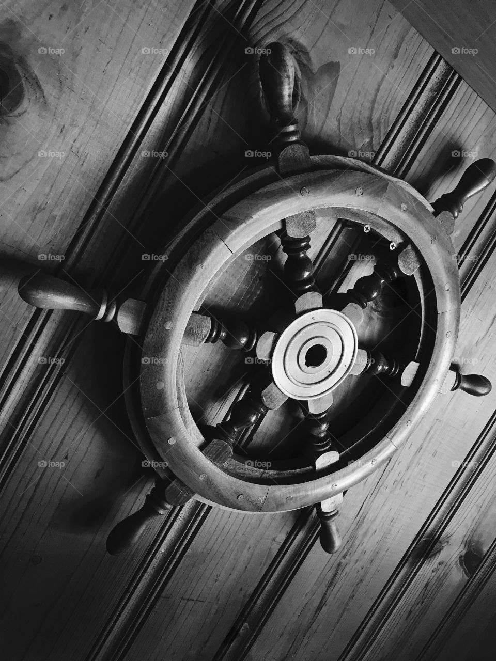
Question: Given 1 m, is the wheel spoke at (x=219, y=332) nearer the camera than that?
Answer: yes

Question: Which is farther from the spot the photo was taken from, the turned wooden handle at (x=278, y=84) or the metal hub cap? Answer in a sentence.
Answer: Of the turned wooden handle at (x=278, y=84) and the metal hub cap, the more distant from the viewpoint is the metal hub cap.

Question: So how far away from us is the wheel outer ring segment in this picture? Answer in a sentence.
Answer: The estimated depth of the wheel outer ring segment from the camera is 0.762 m.

Question: Which is nearer to the camera, would you say: point (x=380, y=544) or point (x=328, y=142)? Answer in a sentence.
Answer: Out of point (x=380, y=544) and point (x=328, y=142), closest to the camera is point (x=328, y=142).

Question: How much distance separates the camera from point (x=56, y=129)? Answer in a sentence.
Answer: Point (x=56, y=129) is at a depth of 0.764 m.

